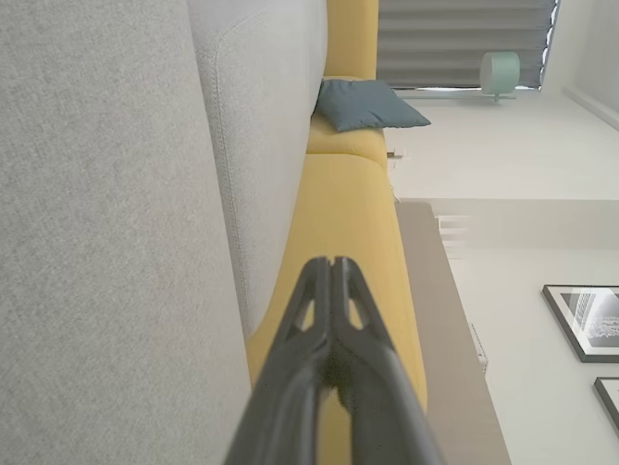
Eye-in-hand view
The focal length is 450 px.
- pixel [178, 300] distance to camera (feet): 1.1
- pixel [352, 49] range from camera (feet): 9.0
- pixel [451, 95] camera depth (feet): 12.0
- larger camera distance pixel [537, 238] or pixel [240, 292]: pixel [537, 238]
